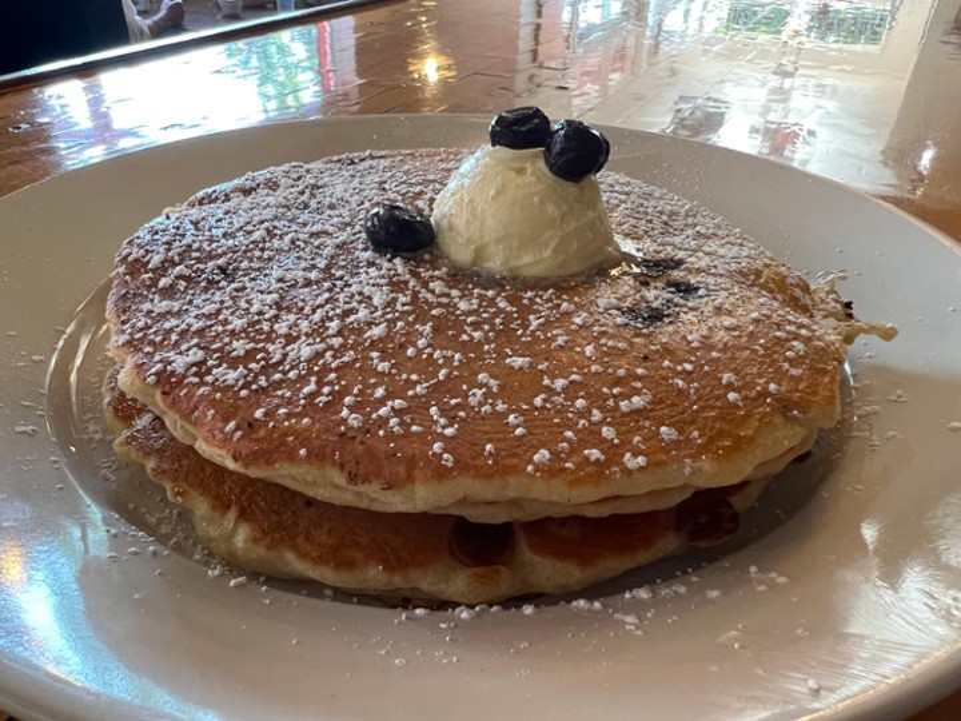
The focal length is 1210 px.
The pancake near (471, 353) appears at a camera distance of 246 mm.
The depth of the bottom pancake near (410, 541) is 232 mm.
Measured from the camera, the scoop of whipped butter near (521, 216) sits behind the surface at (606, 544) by 41 mm.
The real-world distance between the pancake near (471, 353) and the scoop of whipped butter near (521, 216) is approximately 42 mm.
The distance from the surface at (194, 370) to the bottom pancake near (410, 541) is 55 mm.
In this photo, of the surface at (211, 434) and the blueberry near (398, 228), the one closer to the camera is the surface at (211, 434).
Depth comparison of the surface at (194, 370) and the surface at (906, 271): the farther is the surface at (906, 271).
